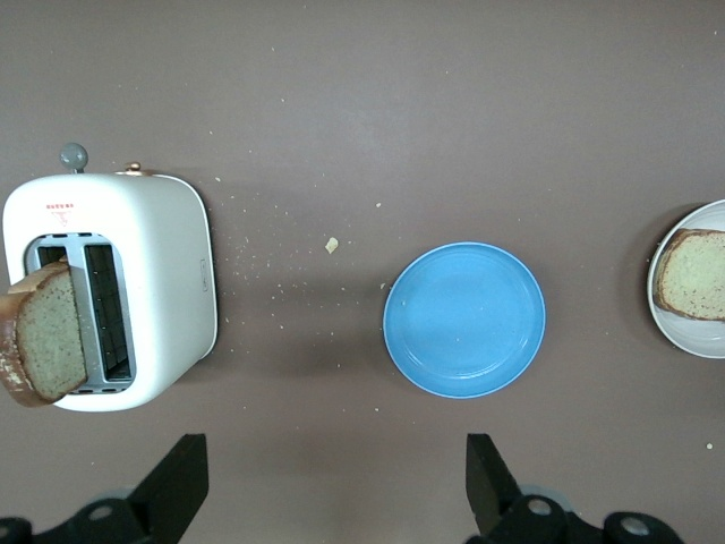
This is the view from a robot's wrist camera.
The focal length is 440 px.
- If this picture were projected onto a translucent screen, which side would the toaster be on for someone watching from behind it: left or right?
- Right
- Is the statement 'the toaster is to the left of the gripper, as the camera sees it' false or true?
- True
